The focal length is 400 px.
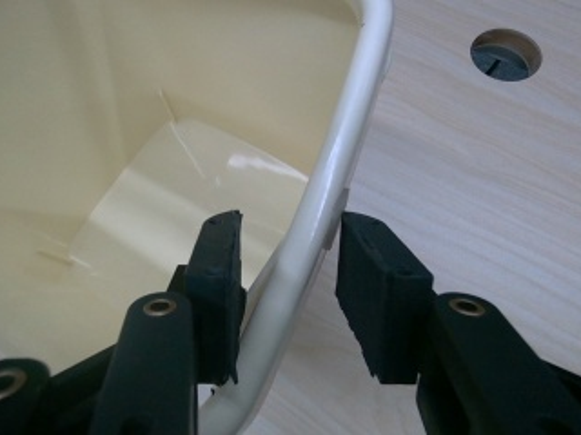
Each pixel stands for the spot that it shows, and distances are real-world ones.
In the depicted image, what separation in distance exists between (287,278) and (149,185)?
0.213 m

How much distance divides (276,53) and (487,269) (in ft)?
0.590

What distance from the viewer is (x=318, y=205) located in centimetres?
9.3

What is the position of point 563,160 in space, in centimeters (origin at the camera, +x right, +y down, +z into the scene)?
(18.1, -3.8, 27.8)

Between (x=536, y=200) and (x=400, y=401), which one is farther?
(x=536, y=200)

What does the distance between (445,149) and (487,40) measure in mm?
112

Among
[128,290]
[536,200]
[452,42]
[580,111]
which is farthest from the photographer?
[452,42]

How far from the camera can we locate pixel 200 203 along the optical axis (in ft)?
0.882

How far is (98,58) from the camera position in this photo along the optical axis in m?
0.216

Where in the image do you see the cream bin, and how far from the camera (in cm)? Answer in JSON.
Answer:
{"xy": [91, 136], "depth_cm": 23.9}

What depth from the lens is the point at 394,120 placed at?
11.44 inches

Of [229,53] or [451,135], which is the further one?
[451,135]

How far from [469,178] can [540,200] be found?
0.045 meters

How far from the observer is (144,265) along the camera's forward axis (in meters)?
0.254

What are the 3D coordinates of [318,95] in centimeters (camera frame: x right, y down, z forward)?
(1.5, -6.7, 21.7)

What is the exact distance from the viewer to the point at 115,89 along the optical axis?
0.236 meters

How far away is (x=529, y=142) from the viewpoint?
283 mm

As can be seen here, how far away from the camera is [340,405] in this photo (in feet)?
0.743
